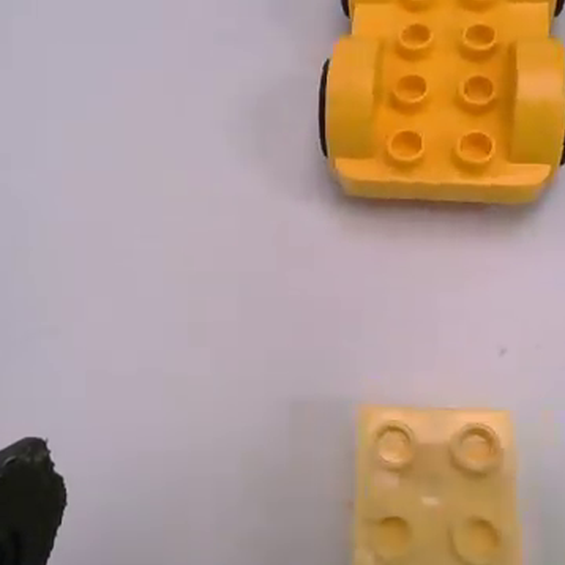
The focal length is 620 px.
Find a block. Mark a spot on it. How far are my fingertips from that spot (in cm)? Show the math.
Where the fingertips would meet: at (356, 475), depth: about 9.5 cm
Block: at (436, 513), depth: about 11.9 cm
Forward = object depth - fingertip depth = 11.9 - 9.5 = 2.4 cm
Right of the fingertips: about 1.6 cm
Down from the fingertips: about 1.6 cm
Total distance = sqrt(forward^2 + right^2 + down^2) = sqrt(2.4^2 + 1.6^2 + 1.6^2) = 3.3 cm
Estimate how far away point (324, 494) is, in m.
0.141
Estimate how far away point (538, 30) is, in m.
0.156
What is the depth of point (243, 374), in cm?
15.4
